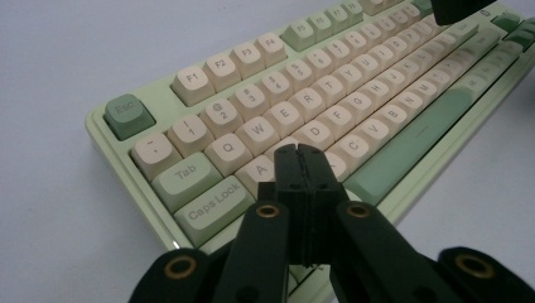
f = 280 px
[request] Suppose the green Esc key at pixel column 126, row 116 is rotated so it points at the space bar. Does it then point left or right in the camera's view?
[reply] Right
[request] Does a band rising from the image's bottom edge touch the green Esc key at pixel column 126, row 116 before it touches the space bar?
[reply] No
[request] Suppose the image is cut in two down the middle and only the left piece is saved. Is the space bar in the saved piece?
[reply] No
[request] If the picture were flipped upside down, would the space bar be above the green Esc key at pixel column 126, row 116?
[reply] Yes
[request] If this image were projected onto a see-through screen, is the keyboard at pixel column 366, row 83 on the left or right for viewers behind the screen?
[reply] Left
